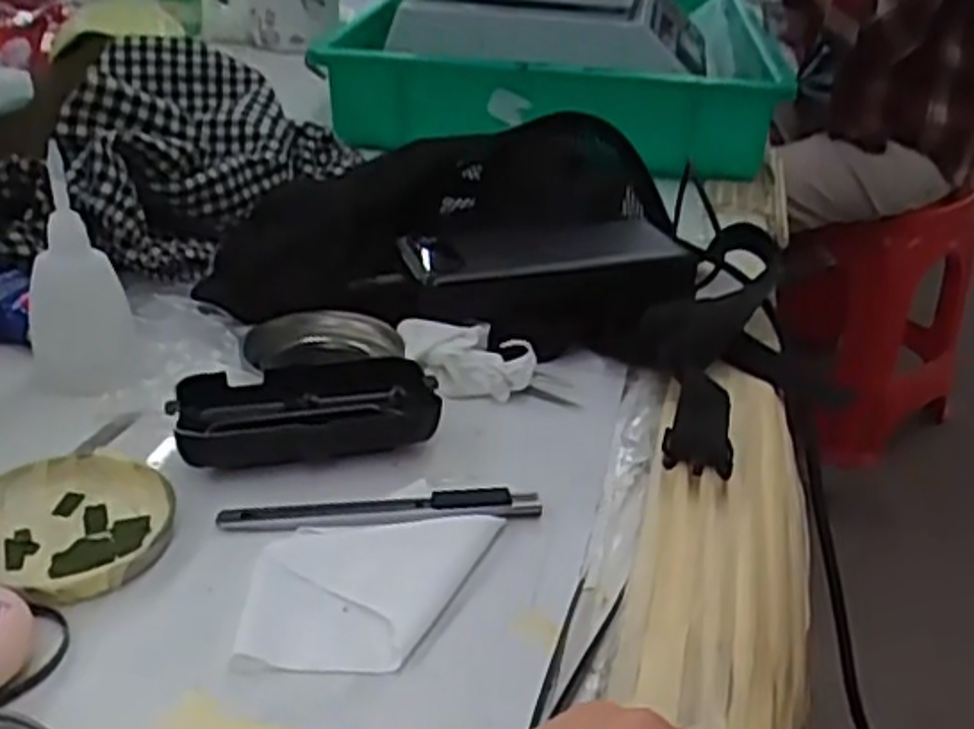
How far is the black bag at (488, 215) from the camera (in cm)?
58.6
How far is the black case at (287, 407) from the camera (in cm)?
44.4
